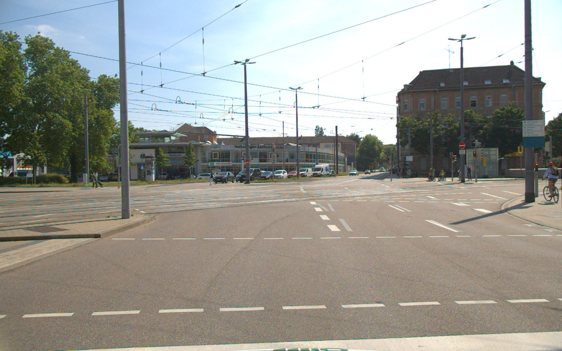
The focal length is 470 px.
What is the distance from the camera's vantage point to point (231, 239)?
35.5ft

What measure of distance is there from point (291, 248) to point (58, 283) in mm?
4568

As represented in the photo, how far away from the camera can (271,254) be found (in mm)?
8899

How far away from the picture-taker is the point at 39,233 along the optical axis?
36.5ft

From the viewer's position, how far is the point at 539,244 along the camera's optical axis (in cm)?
1037

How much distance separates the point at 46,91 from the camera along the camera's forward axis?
60.8m

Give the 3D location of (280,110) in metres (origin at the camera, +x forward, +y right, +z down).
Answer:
(34.15, -0.39, -4.28)

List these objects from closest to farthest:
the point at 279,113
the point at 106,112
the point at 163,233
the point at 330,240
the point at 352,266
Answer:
the point at 352,266, the point at 330,240, the point at 163,233, the point at 279,113, the point at 106,112

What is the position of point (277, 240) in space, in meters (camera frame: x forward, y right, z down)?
(10.76, -0.20, 1.48)

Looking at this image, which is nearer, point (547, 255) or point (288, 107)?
point (547, 255)

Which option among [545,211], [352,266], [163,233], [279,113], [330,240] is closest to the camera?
[352,266]

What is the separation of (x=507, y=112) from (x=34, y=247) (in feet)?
261

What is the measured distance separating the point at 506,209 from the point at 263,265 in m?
14.8

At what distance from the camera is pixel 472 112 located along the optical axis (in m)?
79.9

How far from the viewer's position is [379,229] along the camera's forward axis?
13054 mm

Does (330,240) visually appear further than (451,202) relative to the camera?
No

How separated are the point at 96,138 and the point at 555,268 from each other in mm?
72194

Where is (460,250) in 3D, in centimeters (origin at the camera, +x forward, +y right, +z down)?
(946, 351, 149)

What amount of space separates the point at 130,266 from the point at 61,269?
1080 mm

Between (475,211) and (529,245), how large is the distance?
27.8 ft

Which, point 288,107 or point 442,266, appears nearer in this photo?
point 442,266

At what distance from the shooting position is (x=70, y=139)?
6811cm

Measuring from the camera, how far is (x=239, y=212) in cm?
1783
